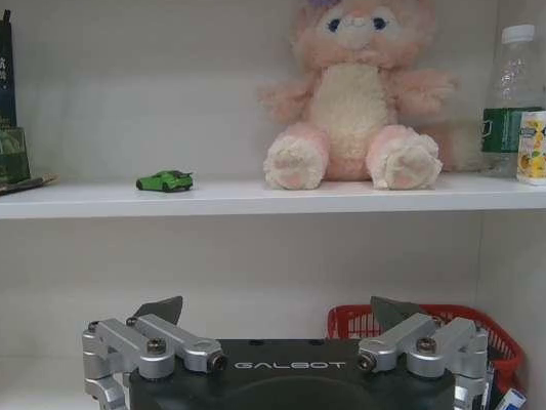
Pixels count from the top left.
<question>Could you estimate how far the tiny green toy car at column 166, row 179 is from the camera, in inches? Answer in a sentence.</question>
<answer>Relative to the camera, the tiny green toy car at column 166, row 179 sits at a depth of 19.0 in.</answer>
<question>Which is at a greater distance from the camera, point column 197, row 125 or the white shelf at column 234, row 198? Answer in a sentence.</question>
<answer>Comparing how far point column 197, row 125 and the white shelf at column 234, row 198 are from the camera, the farther is point column 197, row 125.</answer>
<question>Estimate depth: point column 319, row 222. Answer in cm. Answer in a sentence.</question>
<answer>In this image, the depth of point column 319, row 222 is roughly 67.8 cm.</answer>
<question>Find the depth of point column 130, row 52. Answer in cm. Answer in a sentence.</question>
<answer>Relative to the camera, point column 130, row 52 sits at a depth of 63.9 cm.</answer>
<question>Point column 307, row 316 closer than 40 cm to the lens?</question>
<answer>no</answer>
